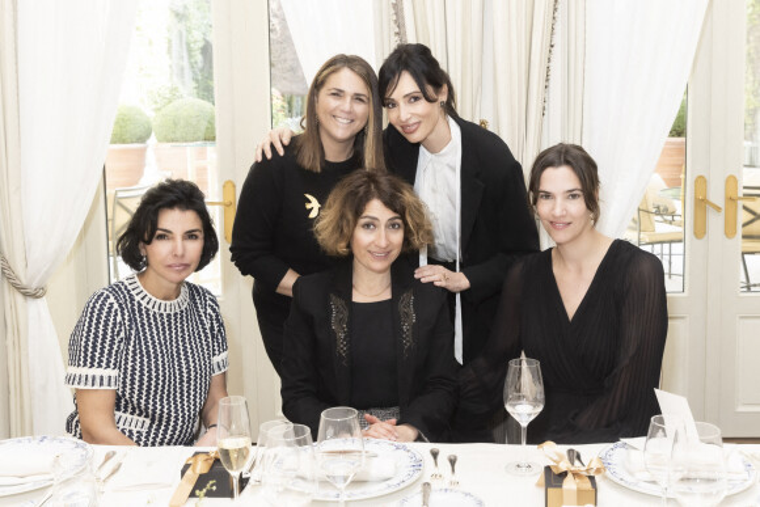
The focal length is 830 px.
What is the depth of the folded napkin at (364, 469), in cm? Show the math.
Endpoints: (318, 465), (396, 465)
True size ≈ 14.4 cm
Size in the image = 396 - 318 = 78 px
Depth = focal length * true size / size in the image = 830 * 14.4 / 78 = 153.2 cm
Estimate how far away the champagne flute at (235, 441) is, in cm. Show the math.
Endpoints: (234, 396), (234, 499)
True size ≈ 17.5 cm
Size in the image = 499 - 396 = 103 px
Depth = focal length * true size / size in the image = 830 * 17.5 / 103 = 141.0 cm
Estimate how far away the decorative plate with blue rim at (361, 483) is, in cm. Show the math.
Endpoints: (317, 476), (423, 460)
True size ≈ 19.6 cm
Size in the image = sqrt((423 - 317)^2 + (476 - 460)^2) = 107 px
Depth = focal length * true size / size in the image = 830 * 19.6 / 107 = 152.0 cm
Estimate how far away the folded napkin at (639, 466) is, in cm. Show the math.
Endpoints: (626, 456), (742, 468)
True size ≈ 21.5 cm
Size in the image = sqrt((742 - 626)^2 + (468 - 456)^2) = 117 px
Depth = focal length * true size / size in the image = 830 * 21.5 / 117 = 152.5 cm
